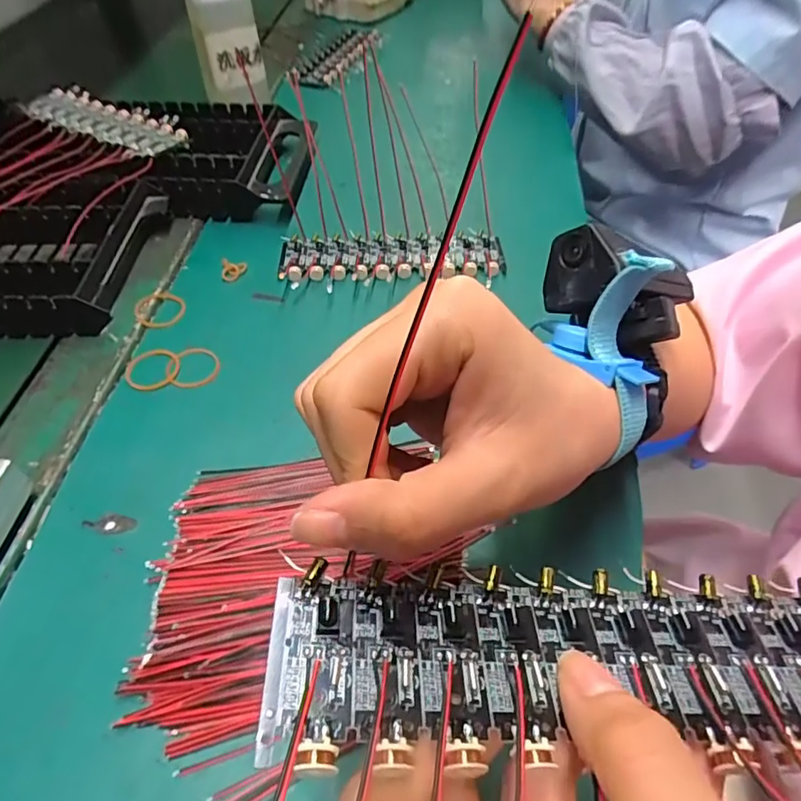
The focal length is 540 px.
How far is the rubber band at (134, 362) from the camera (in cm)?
33.6
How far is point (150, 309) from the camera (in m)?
0.367
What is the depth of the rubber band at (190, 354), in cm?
33.7
